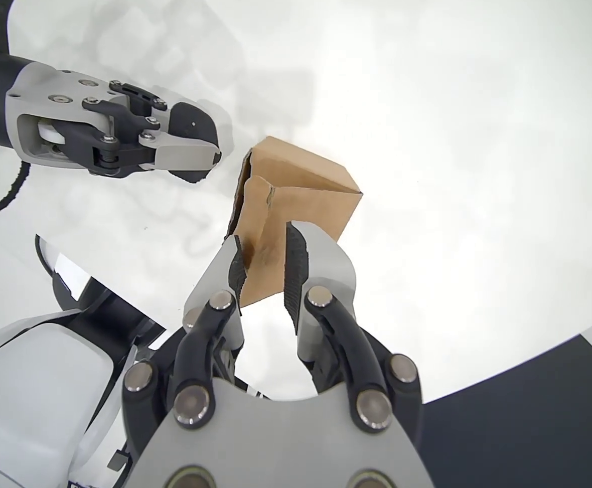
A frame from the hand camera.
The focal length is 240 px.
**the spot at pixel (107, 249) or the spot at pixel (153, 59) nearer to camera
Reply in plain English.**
The spot at pixel (153, 59) is closest.

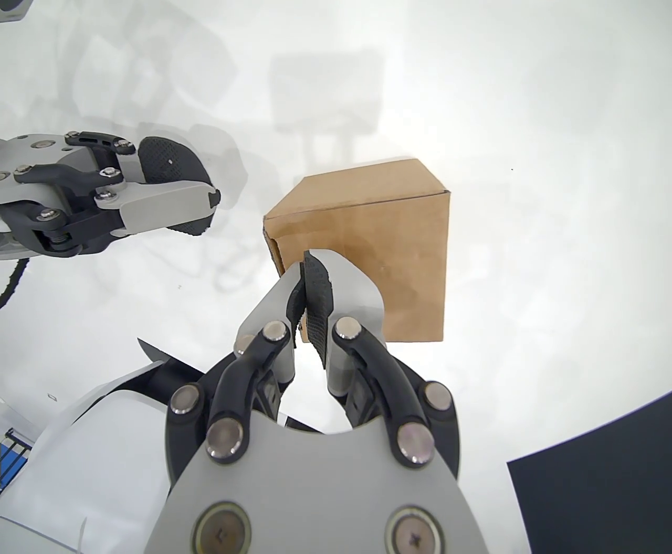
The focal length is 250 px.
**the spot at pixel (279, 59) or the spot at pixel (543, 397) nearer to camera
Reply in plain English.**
The spot at pixel (279, 59) is closest.

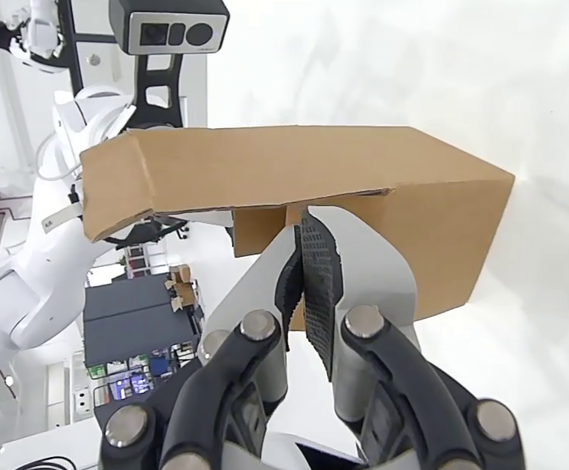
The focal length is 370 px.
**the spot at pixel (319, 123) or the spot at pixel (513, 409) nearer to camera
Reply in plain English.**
The spot at pixel (513, 409) is closest.

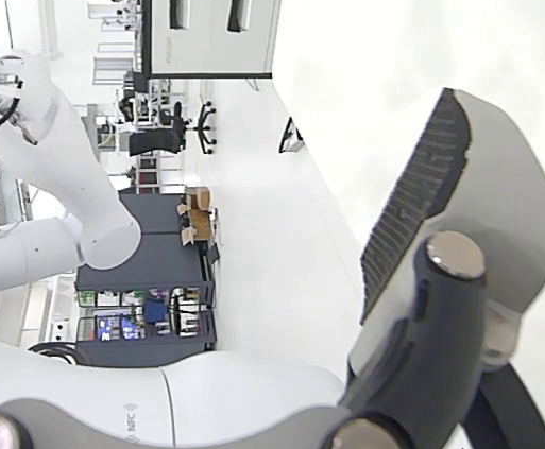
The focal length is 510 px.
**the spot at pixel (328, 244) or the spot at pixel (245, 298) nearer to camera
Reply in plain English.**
The spot at pixel (328, 244) is closest.

